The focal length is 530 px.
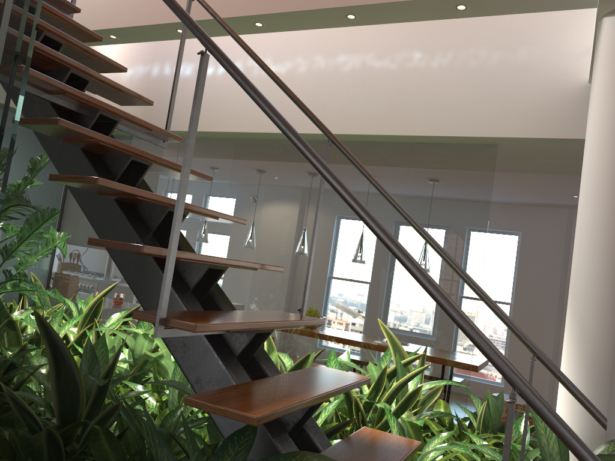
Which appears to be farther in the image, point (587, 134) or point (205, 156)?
point (205, 156)

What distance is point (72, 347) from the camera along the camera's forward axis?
3.18 m

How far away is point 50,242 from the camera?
3.14 meters

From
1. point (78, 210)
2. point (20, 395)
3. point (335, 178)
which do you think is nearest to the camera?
point (335, 178)

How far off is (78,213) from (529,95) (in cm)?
365

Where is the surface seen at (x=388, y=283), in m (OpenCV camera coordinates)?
(0.51, 0.33, 3.35)

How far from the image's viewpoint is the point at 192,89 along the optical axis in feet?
13.3

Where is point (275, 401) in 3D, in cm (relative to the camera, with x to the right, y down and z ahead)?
(-8, 42, 131)

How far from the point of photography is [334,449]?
1525 mm

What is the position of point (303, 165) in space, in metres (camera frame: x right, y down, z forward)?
(-0.03, -0.46, 3.72)

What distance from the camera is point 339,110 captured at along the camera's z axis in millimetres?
3496

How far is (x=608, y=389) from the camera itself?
6.39 ft

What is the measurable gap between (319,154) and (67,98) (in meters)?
2.05

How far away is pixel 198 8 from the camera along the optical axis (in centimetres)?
312

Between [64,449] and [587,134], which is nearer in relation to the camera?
[64,449]

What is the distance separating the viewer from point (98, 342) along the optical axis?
2.22 metres

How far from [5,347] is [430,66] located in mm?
2883

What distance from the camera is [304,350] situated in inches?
139

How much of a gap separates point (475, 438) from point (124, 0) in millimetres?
3246

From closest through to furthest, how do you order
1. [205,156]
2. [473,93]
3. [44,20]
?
[44,20], [473,93], [205,156]

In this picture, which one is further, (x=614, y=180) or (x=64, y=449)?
(x=614, y=180)

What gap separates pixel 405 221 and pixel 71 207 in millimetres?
2976

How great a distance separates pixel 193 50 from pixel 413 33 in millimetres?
1730
